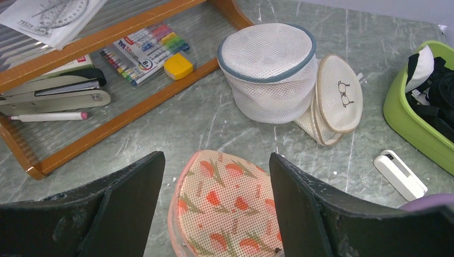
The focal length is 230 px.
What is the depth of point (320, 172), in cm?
44.8
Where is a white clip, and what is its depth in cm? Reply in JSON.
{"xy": [390, 165], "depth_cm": 44.9}
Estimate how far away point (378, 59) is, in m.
0.61
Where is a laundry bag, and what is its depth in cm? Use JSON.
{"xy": [267, 61], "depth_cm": 38.4}
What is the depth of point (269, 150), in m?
0.45
